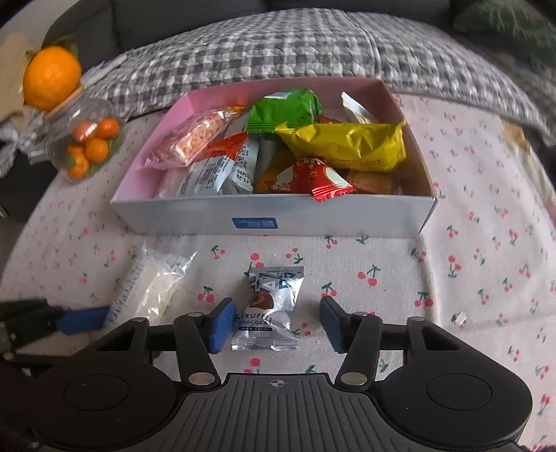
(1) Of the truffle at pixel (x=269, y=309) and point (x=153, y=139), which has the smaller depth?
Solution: The nearer to the camera, of the truffle at pixel (x=269, y=309) and point (x=153, y=139), is the truffle at pixel (x=269, y=309).
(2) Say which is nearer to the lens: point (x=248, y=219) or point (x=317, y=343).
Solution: Comparing point (x=248, y=219) and point (x=317, y=343), the smaller distance from the camera belongs to point (x=317, y=343).
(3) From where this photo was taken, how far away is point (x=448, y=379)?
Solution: Relative to the camera, point (x=448, y=379) sits at a depth of 1.9 inches.
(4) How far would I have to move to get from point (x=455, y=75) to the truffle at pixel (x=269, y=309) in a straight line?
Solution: The 3D distance between point (x=455, y=75) and the truffle at pixel (x=269, y=309) comes to 15.3 inches.
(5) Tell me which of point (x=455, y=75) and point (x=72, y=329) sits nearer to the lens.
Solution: Checking point (x=455, y=75) against point (x=72, y=329), the one with less depth is point (x=72, y=329).
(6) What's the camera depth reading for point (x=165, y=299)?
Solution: In this image, the depth of point (x=165, y=299) is roughly 7.0 inches.
